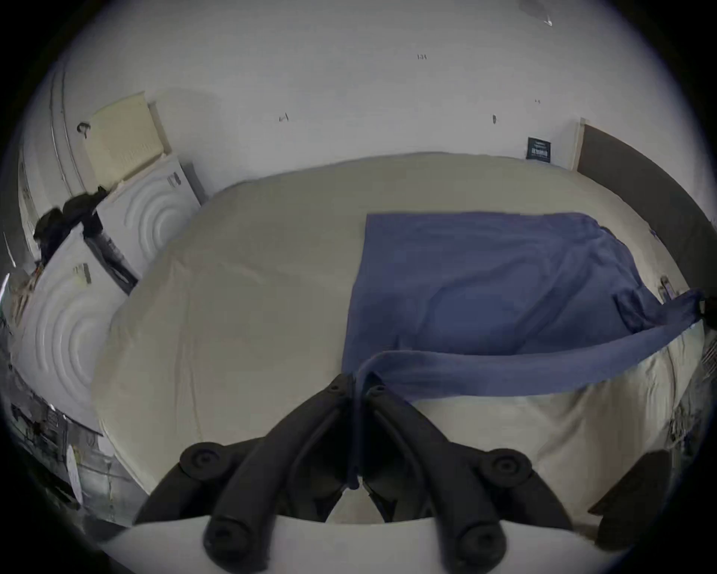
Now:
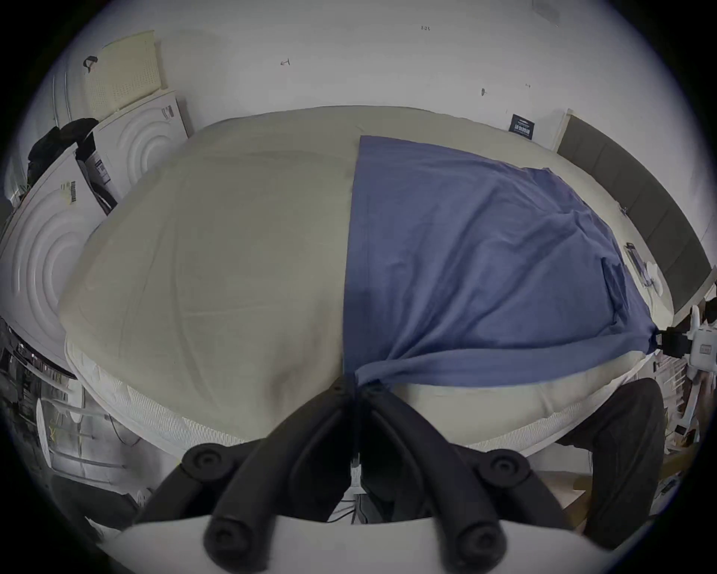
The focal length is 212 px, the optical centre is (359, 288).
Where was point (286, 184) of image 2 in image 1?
[288, 327]
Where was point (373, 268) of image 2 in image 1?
hidden
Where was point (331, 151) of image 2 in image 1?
[336, 260]
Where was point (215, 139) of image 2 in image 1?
[222, 218]
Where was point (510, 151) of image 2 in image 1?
[535, 198]
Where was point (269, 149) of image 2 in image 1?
[271, 253]
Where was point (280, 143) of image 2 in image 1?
[282, 240]
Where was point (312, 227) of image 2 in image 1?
hidden
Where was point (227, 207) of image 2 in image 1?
[234, 353]
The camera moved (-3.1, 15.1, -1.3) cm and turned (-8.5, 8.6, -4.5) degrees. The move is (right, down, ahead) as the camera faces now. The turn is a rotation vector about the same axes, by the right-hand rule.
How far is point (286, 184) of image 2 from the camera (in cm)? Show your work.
Same point in image 1: (288, 327)
Lens distortion: too large to triangulate
Estimated depth ~ 26.7 cm
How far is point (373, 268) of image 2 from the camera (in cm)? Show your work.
Same point in image 1: hidden, so can't triangulate
Estimated depth ~ 19.0 cm
